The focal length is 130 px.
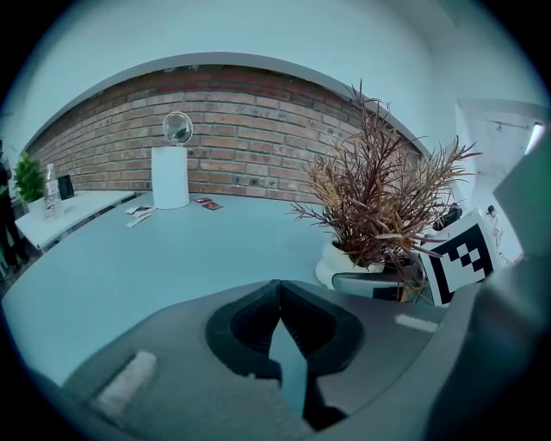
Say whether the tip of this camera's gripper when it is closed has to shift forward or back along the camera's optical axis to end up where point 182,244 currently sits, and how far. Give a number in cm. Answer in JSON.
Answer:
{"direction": "forward", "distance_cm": 13.3}

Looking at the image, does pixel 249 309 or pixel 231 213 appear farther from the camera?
pixel 231 213

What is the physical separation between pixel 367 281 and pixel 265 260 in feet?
0.585

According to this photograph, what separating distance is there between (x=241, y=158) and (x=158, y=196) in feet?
1.309

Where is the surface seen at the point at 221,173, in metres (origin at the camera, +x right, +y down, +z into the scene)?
(-0.274, -0.225, 0.600)

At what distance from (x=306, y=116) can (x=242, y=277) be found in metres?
0.752

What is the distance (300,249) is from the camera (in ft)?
0.992

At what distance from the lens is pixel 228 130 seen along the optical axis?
52.9 centimetres

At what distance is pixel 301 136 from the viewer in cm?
60.1

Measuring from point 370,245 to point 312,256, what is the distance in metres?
0.147

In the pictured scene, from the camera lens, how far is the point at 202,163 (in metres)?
0.562

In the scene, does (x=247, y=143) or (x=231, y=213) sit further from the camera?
(x=247, y=143)

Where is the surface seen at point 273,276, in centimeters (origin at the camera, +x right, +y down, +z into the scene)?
(-0.6, 10.1, 21.4)

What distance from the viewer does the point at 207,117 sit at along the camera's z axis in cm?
48.2

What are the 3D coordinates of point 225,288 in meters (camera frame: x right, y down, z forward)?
(-0.078, 0.105, 0.175)

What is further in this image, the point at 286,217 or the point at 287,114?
the point at 287,114

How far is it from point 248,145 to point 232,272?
0.582 m

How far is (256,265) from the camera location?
0.232 meters

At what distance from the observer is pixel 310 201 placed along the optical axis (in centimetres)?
75.1

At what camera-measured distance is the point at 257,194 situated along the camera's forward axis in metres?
0.678

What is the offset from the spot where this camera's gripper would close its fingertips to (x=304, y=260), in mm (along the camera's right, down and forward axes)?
(51, 36, 156)

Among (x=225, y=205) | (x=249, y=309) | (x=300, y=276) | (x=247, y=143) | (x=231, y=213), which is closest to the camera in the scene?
(x=249, y=309)

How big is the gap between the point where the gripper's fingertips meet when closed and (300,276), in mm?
130

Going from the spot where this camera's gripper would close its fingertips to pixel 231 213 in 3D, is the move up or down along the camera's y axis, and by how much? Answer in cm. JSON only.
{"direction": "up", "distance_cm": 7.2}

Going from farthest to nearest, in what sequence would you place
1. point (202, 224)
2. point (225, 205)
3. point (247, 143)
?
point (247, 143) > point (225, 205) > point (202, 224)

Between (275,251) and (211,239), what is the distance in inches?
5.94

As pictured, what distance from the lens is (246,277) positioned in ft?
0.664
